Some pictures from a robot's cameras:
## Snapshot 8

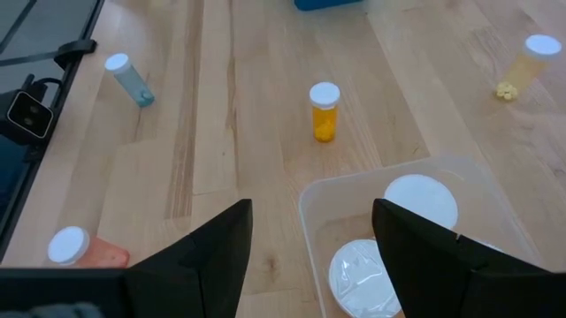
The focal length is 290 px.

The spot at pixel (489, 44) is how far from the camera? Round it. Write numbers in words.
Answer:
thirty-four centimetres
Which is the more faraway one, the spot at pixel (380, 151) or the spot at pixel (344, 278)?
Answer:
the spot at pixel (380, 151)
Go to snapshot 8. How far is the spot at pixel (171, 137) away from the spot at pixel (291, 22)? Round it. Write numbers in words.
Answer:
twenty-three centimetres
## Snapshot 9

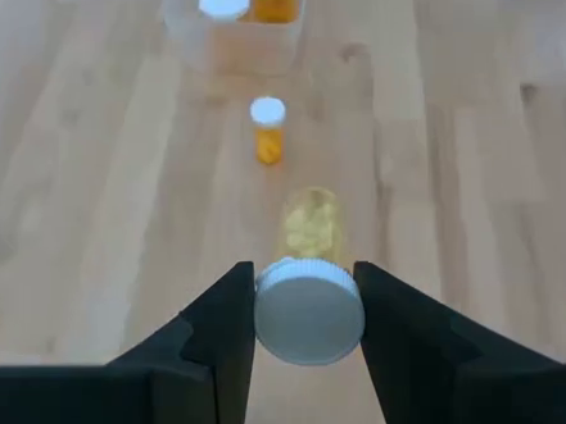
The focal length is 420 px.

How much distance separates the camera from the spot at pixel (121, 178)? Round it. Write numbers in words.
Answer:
thirty-six centimetres
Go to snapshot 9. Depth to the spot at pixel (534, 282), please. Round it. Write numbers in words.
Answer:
thirty-two centimetres
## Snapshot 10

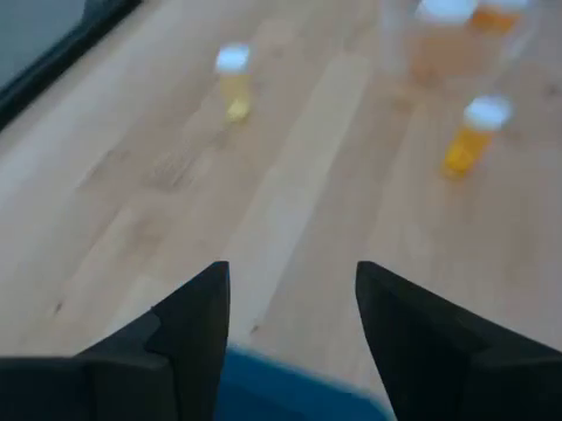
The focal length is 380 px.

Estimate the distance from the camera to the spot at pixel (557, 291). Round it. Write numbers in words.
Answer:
twenty-six centimetres
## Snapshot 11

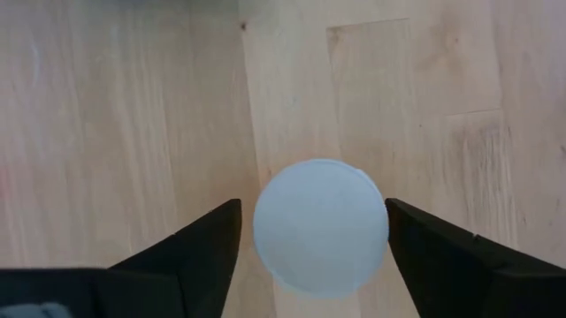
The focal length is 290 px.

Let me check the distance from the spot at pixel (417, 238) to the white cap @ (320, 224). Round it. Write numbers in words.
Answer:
three centimetres
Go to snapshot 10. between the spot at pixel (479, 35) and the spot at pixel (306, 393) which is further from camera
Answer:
the spot at pixel (479, 35)
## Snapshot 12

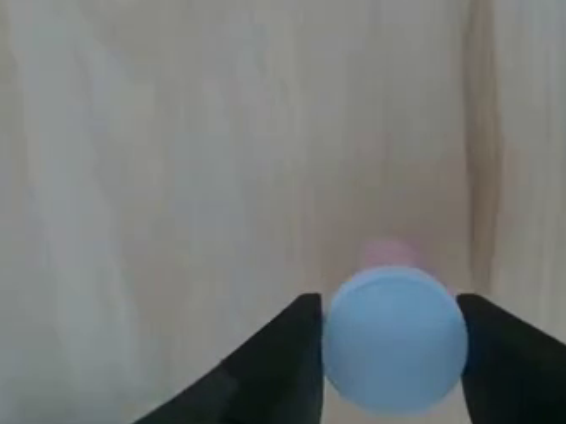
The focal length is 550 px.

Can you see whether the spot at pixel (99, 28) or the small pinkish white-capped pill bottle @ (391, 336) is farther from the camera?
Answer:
the spot at pixel (99, 28)
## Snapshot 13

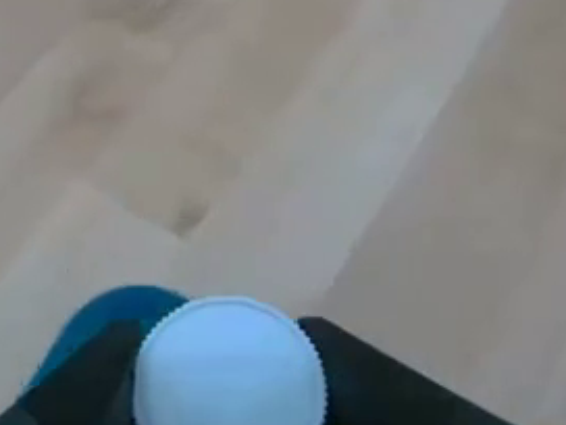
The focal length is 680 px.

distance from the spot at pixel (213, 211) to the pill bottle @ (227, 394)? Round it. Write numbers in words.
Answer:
fifteen centimetres
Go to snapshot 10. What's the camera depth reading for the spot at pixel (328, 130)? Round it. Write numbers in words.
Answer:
thirty-four centimetres
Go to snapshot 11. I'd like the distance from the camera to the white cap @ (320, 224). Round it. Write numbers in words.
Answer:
nine centimetres
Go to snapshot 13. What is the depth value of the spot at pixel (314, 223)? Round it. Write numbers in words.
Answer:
twenty-three centimetres
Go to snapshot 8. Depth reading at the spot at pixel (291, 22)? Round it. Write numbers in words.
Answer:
forty centimetres
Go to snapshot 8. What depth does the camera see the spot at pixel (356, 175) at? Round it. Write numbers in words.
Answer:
twenty-six centimetres
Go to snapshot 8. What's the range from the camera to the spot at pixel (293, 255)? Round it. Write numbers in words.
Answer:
twenty-four centimetres
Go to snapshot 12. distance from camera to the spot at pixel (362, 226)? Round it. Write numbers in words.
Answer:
seventeen centimetres
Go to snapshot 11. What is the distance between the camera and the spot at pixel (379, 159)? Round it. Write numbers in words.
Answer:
sixteen centimetres
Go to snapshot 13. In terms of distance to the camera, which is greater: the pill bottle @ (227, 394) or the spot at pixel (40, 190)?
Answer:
the spot at pixel (40, 190)
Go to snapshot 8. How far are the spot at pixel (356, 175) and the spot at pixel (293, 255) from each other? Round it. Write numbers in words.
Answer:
nine centimetres
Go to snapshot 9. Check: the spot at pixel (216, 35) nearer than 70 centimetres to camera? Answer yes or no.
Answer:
yes
